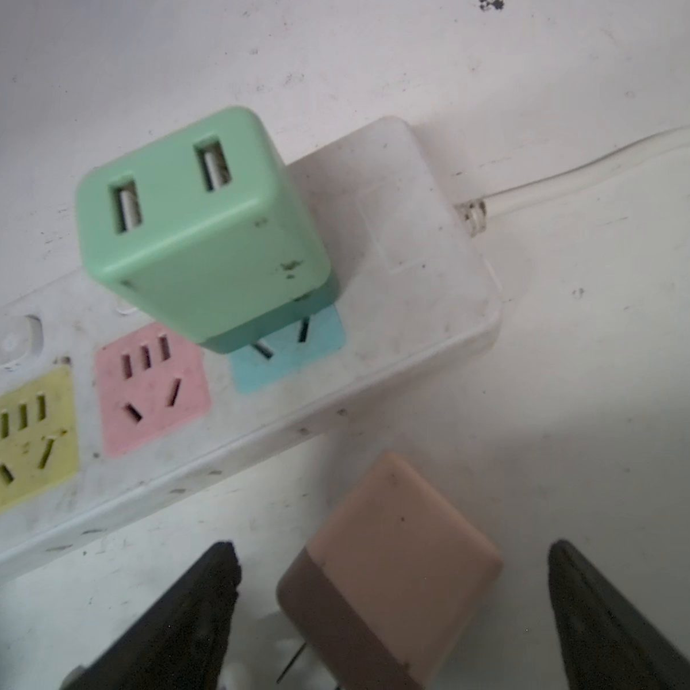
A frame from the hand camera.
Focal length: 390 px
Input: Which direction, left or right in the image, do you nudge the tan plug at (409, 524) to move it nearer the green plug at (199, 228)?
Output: left
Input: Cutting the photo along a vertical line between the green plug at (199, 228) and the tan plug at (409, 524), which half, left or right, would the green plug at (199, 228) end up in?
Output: left
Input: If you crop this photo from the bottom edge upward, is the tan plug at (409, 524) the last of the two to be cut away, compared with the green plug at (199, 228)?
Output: no
